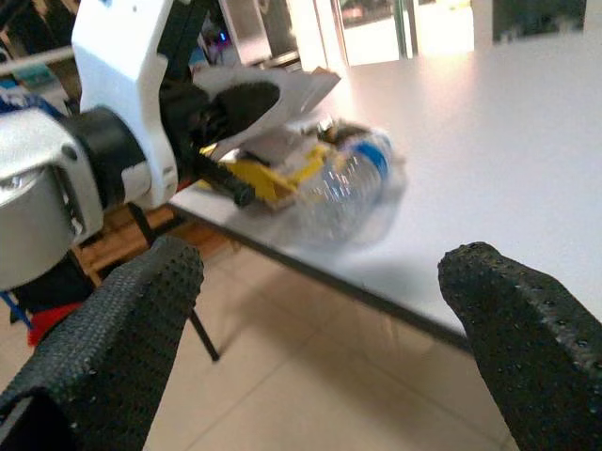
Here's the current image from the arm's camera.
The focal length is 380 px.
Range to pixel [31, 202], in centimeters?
13.7 cm
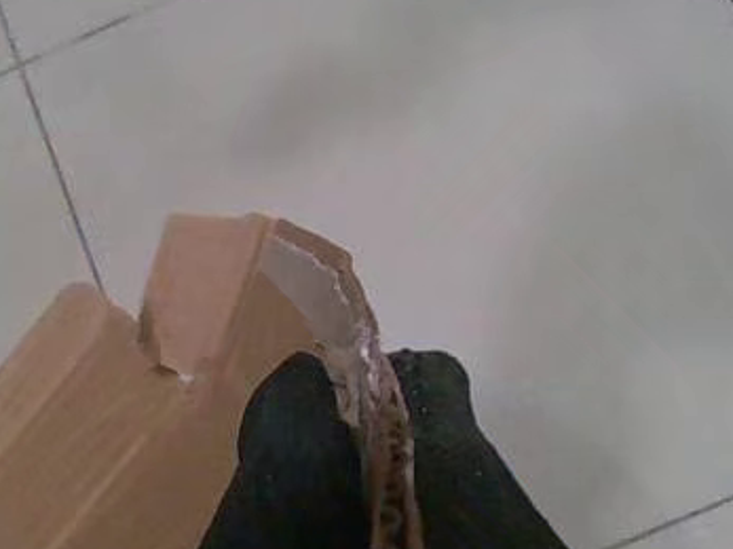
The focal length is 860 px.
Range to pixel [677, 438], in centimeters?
62.6 cm
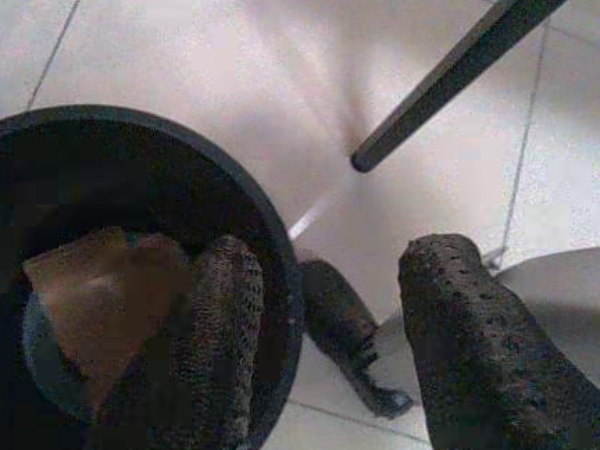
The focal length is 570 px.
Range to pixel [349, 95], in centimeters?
67.6 cm
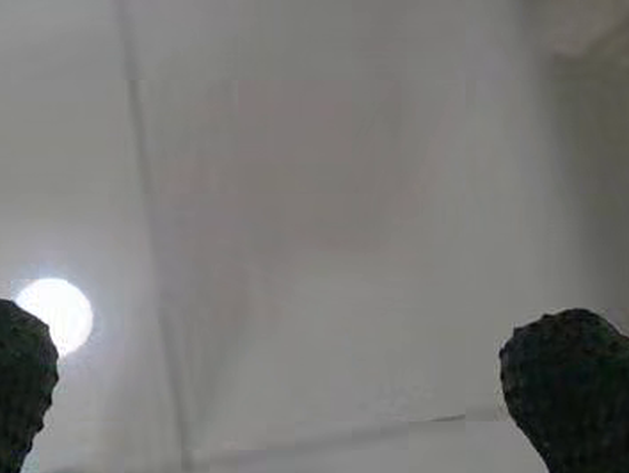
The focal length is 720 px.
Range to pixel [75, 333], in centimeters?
63.4 cm
